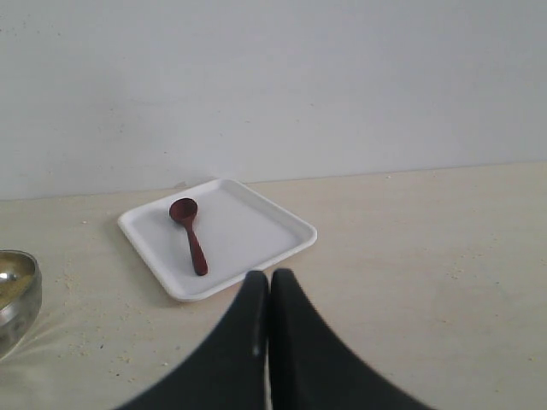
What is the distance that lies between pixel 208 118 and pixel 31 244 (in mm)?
307

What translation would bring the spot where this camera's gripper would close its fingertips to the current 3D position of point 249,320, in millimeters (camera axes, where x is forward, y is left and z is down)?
(-33, 4, -4)

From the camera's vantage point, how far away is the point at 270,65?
0.613 metres

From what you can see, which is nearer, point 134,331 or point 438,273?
point 134,331

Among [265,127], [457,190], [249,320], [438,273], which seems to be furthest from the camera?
[265,127]

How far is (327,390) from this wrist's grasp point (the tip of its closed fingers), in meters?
0.057

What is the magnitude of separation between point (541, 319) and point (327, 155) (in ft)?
1.231

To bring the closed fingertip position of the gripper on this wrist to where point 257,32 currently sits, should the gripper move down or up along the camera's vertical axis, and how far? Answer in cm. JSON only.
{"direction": "up", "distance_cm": 24.9}

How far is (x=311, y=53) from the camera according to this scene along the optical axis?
1.979 ft

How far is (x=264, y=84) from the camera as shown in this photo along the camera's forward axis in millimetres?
627

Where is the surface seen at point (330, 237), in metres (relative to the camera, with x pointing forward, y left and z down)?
(0.529, -0.073, 0.064)

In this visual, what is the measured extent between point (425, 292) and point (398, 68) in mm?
334

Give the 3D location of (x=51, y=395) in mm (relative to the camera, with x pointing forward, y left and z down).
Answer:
(357, 185, 175)

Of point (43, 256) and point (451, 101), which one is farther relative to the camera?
point (451, 101)

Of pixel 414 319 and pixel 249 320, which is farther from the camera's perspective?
pixel 414 319

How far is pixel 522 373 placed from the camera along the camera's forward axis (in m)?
0.332

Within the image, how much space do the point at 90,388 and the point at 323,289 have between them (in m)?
0.232

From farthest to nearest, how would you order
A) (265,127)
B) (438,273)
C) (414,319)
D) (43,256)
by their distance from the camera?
(265,127) → (43,256) → (438,273) → (414,319)

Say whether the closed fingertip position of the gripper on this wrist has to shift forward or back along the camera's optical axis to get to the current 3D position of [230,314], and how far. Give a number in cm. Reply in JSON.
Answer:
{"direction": "back", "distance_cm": 3.0}

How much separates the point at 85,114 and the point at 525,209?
2.106 ft

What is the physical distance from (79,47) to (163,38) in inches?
4.87

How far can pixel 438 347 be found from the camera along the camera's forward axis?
0.362m

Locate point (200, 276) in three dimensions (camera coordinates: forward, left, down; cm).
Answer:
(48.1, 8.1, 10.2)

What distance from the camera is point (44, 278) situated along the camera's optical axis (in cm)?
51.1

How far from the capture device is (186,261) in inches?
20.04

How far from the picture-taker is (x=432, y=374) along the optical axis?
33.9 centimetres

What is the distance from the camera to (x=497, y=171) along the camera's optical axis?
0.651 m
